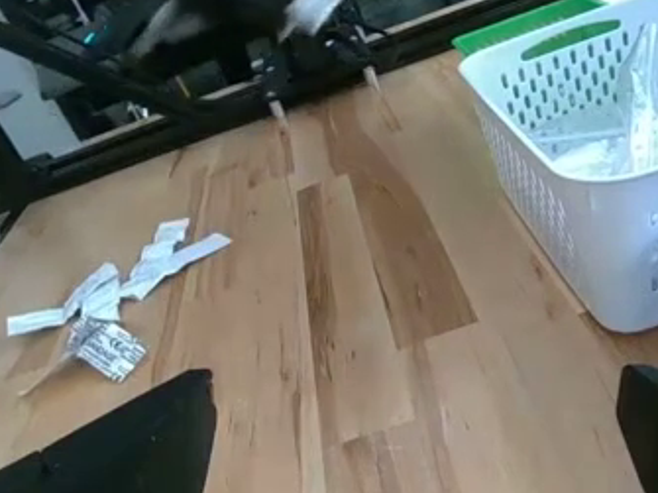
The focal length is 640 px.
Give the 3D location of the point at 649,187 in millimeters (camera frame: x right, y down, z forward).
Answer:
(115, -21, 222)

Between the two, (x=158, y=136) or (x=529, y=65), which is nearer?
(x=529, y=65)

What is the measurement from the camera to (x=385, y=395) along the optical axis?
29.5cm

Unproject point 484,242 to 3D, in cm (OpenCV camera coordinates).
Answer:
(9.3, -0.2, 37.2)

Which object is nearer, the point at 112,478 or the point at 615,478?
the point at 112,478

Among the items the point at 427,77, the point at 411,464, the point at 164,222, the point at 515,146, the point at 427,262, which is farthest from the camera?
the point at 427,77

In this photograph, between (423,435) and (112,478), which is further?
(423,435)

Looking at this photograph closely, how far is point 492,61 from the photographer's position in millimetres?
384

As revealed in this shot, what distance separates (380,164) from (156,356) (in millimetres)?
234

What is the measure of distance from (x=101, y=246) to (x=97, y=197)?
0.447 ft

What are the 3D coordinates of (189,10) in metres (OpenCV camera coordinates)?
(-0.095, -0.162, 0.451)

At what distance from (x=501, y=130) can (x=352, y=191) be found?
194 millimetres

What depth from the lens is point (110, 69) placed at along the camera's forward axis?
69.5cm

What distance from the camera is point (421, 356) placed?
310 millimetres

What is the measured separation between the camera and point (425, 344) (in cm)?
31.6

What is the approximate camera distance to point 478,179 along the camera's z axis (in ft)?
1.436

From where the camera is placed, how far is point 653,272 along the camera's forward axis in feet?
0.805

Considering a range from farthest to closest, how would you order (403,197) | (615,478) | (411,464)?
(403,197) > (411,464) > (615,478)

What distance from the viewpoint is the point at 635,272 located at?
24.6 cm

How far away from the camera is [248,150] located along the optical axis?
649mm

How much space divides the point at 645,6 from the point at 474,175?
14.6cm

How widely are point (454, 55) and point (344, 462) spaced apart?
52.3cm

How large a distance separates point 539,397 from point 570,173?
9.6 cm
